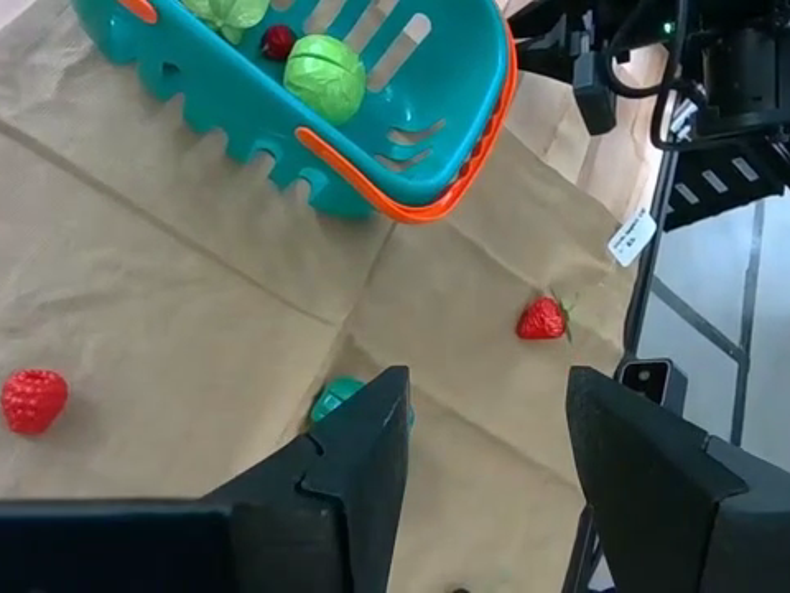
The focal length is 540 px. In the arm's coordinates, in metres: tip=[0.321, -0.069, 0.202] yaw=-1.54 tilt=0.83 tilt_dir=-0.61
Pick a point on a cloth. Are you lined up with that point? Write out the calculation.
Cloth: at (125, 269)
Where the gripper would land if lowered vertically: (251, 435)
Offset right in the image ≈ -0.069 m
Offset up in the image ≈ 0.079 m
Image right, in the arm's axes = (cos(yaw), sin(yaw)) = (cos(-1.54), sin(-1.54)) = (0.031, -1.000)
Image up, in the arm's axes = (-sin(yaw), cos(yaw)) = (1.000, 0.031)
Move = offset right · image right + offset up · image up = -0.069 · (0.031, -1.000) + 0.079 · (1.000, 0.031) = (0.077, 0.071) m
Goal = tip + move = (0.321, -0.069) + (0.077, 0.071) = (0.398, 0.002) m
Length of the move = √(0.077² + 0.071²) = 0.105 m
Lined up (within 0.02 m)? 0.105 ≥ 0.02, so no
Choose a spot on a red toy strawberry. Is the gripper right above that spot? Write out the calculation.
Red toy strawberry: at (35, 394)
Where the gripper would land if lowered vertically: (251, 435)
Offset right in the image ≈ -0.094 m
Offset up in the image ≈ 0.014 m
Image right, in the arm's axes = (cos(yaw), sin(yaw)) = (cos(-1.54), sin(-1.54)) = (0.031, -1.000)
Image up, in the arm's axes = (-sin(yaw), cos(yaw)) = (1.000, 0.031)
Move = offset right · image right + offset up · image up = -0.094 · (0.031, -1.000) + 0.014 · (1.000, 0.031) = (0.011, 0.094) m
Goal = tip + move = (0.321, -0.069) + (0.011, 0.094) = (0.332, 0.025) m
Length of the move = √(0.011² + 0.094²) = 0.095 m
Lined up (within 0.02 m)? 0.095 ≥ 0.02, so no
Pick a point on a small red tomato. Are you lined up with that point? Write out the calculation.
Small red tomato: at (278, 38)
Where the gripper would land if lowered vertically: (251, 435)
Offset right in the image ≈ -0.011 m (measured in the arm's xy plane; from this camera angle, the point appears right of the landing spot)
Offset up in the image ≈ 0.237 m
Image right, in the arm's axes = (cos(yaw), sin(yaw)) = (cos(-1.54), sin(-1.54)) = (0.031, -1.000)
Image up, in the arm's axes = (-sin(yaw), cos(yaw)) = (1.000, 0.031)
Move = offset right · image right + offset up · image up = -0.011 · (0.031, -1.000) + 0.237 · (1.000, 0.031) = (0.237, 0.018) m
Goal = tip + move = (0.321, -0.069) + (0.237, 0.018) = (0.558, -0.051) m
Length of the move = √(0.237² + 0.018²) = 0.238 m
Lined up (within 0.02 m)? 0.238 ≥ 0.02, so no
